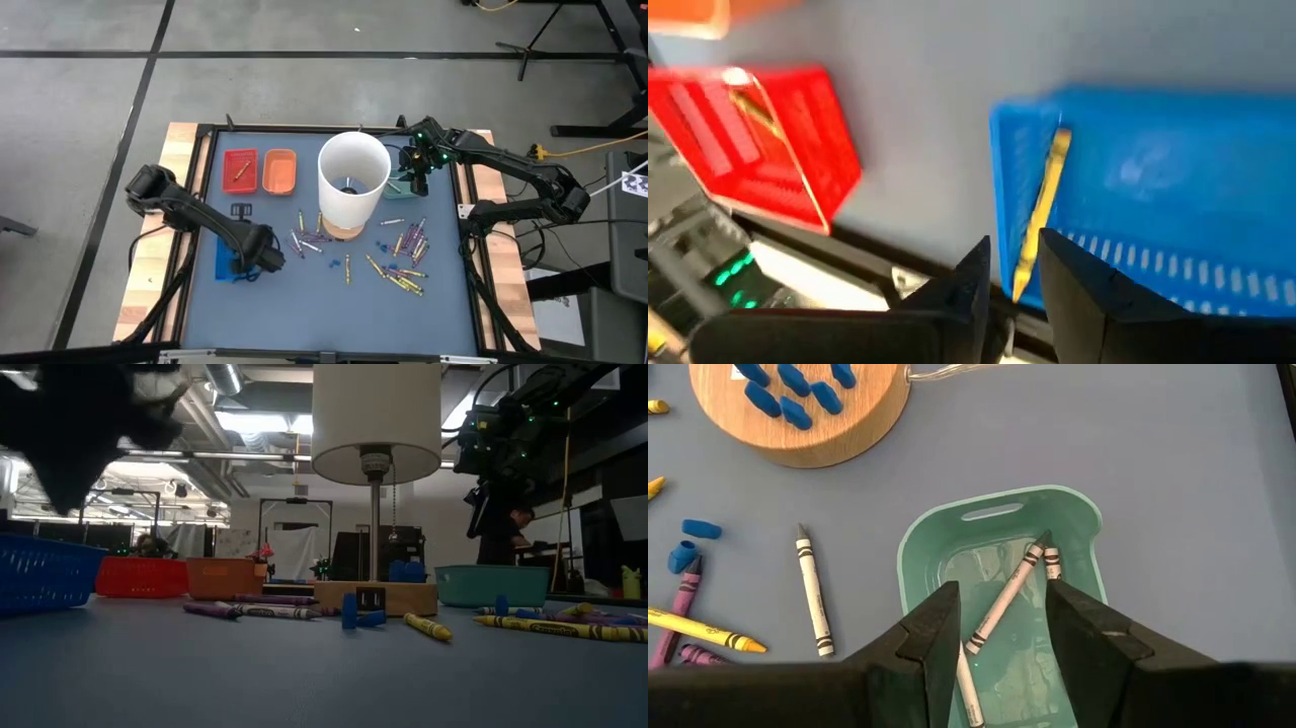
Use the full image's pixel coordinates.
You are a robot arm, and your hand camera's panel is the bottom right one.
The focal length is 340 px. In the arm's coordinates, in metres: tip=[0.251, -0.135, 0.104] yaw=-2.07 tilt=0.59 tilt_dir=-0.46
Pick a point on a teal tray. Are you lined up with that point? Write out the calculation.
Teal tray: pixel (1030, 629)
Where the gripper would land: (991, 611)
Gap right in the image ≈ 0.025 m
Gap up in the image ≈ -0.010 m
Image right, in the arm's axes = (cos(yaw), sin(yaw)) = (cos(-2.07), sin(-2.07)) = (-0.479, -0.878)
Image up, in the arm's axes = (-sin(yaw), cos(yaw)) = (0.878, -0.479)
Move = gap right · image right + gap up · image up = 0.025 · (-0.479, -0.878) + (-0.010) · (0.878, -0.479) = (-0.021, -0.017) m
Goal = tip + move = (0.251, -0.135) + (-0.021, -0.017) = (0.230, -0.152) m
Length of the move = √((-0.021)² + (-0.017)²) = 0.027 m
Lined up (within 0.02 m)? 0.027 ≥ 0.02, so no
